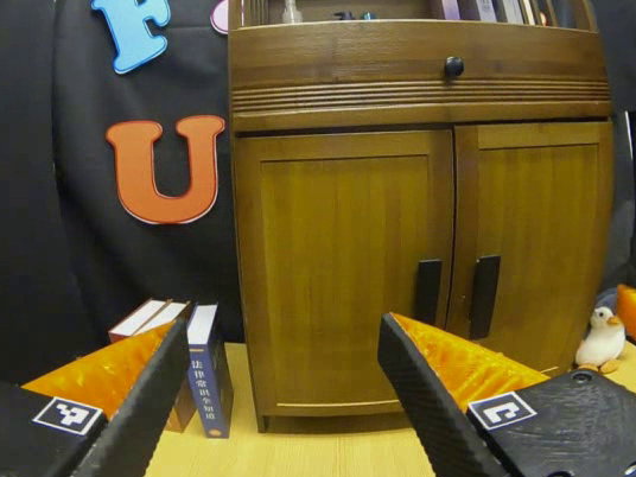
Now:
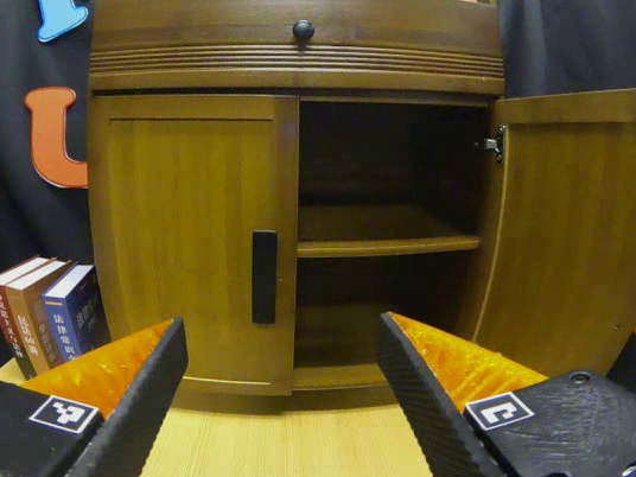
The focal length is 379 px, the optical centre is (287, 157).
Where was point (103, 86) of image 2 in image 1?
[253, 127]
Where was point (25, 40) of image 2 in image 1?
[99, 72]
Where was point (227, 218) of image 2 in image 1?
[386, 252]
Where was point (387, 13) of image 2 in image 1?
[516, 45]
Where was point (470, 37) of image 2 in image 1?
[582, 64]
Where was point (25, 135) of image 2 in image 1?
[109, 172]
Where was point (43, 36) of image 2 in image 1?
[119, 67]
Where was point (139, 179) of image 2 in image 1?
[297, 220]
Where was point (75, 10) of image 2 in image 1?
[152, 39]
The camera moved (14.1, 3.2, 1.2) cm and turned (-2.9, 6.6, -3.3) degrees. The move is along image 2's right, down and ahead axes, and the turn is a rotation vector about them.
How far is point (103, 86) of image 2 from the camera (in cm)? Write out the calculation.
Match in image 1: (253, 127)
Lens distortion: too large to triangulate
Depth by eye ≈ 43.5 cm
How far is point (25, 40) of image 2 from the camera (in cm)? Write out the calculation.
Match in image 1: (99, 72)
Lens distortion: too large to triangulate
Depth by eye ≈ 84.7 cm
